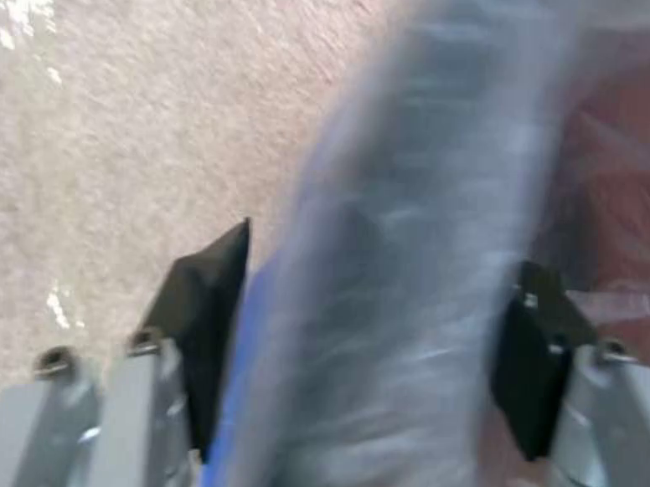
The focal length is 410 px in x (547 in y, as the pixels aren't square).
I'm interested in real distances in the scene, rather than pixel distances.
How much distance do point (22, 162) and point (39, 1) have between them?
89 mm

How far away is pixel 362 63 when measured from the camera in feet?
0.983

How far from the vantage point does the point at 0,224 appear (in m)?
0.302

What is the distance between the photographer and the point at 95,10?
29.3 cm

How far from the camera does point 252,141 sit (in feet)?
0.995

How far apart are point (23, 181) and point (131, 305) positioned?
10.6cm

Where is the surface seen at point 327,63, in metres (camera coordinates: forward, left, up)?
(0.298, -0.002, 0.099)

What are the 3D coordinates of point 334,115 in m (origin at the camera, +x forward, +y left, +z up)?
(0.301, -0.007, 0.071)

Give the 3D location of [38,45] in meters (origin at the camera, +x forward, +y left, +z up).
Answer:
(0.293, 0.210, 0.109)

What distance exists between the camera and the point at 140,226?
30.7 cm

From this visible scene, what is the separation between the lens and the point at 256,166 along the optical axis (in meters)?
0.305

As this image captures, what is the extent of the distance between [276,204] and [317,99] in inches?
2.59

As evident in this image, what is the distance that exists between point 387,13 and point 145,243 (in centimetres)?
22.1

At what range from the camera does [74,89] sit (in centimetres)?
29.7

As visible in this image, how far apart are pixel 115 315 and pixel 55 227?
67mm

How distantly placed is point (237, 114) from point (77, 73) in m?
0.120

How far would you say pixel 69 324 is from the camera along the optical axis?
31.0 cm

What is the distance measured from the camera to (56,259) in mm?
306
